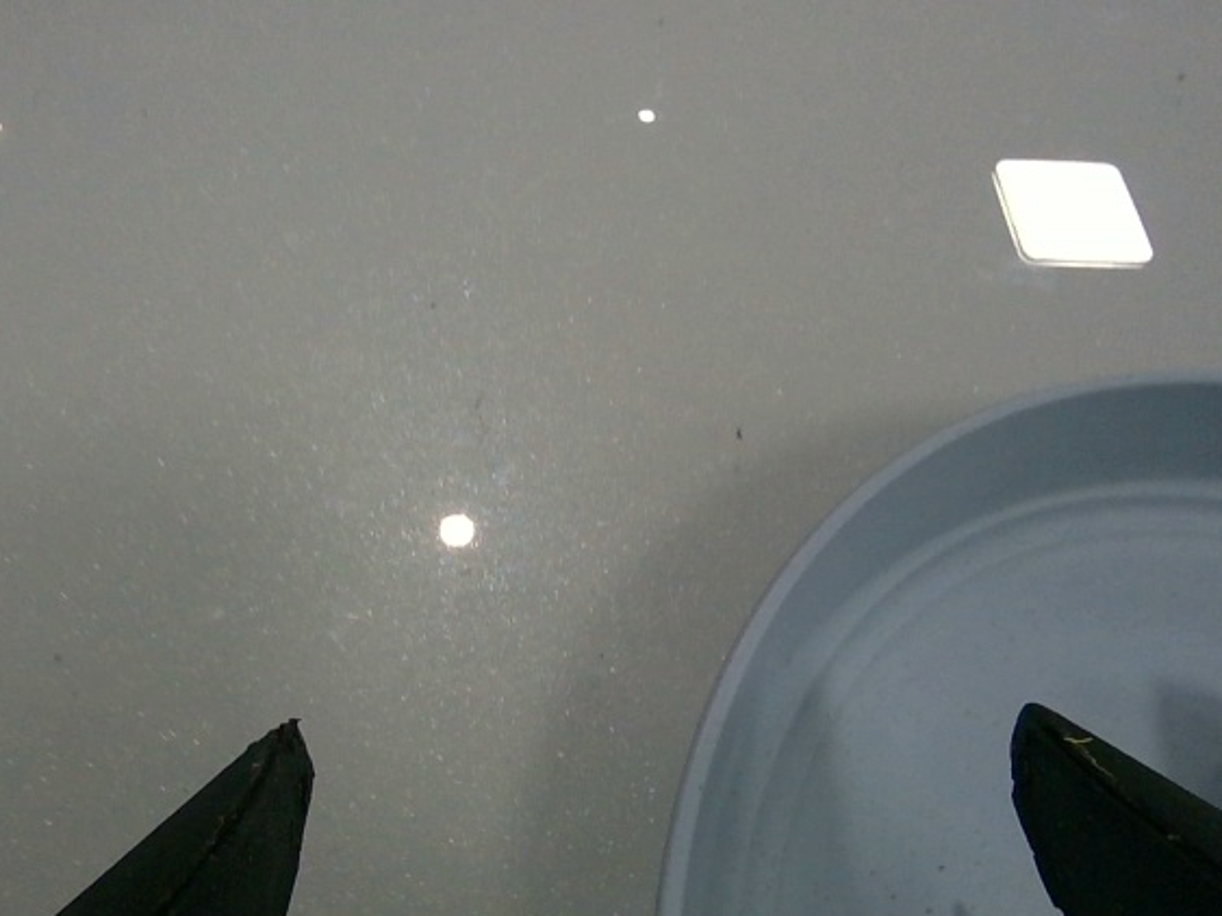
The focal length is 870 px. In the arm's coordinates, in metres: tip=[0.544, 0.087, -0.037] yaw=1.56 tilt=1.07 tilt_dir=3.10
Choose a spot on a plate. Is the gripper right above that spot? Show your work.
Plate: at (906, 719)
Going straight down, the gripper lands at: (597, 790)
Offset right in the image ≈ 0.049 m
Offset up in the image ≈ 0.013 m
Image right, in the arm's axes = (cos(yaw), sin(yaw)) = (cos(1.56), sin(1.56)) = (0.011, 1.000)
Image up, in the arm's axes = (-sin(yaw), cos(yaw)) = (-1.000, 0.011)
Move = offset right · image right + offset up · image up = 0.049 · (0.011, 1.000) + 0.013 · (-1.000, 0.011) = (-0.012, 0.049) m
Goal = tip + move = (0.544, 0.087) + (-0.012, 0.049) = (0.532, 0.136) m
Length of the move = √((-0.012)² + 0.049²) = 0.050 m
Lined up (within 0.02 m)? 0.050 ≥ 0.02, so no
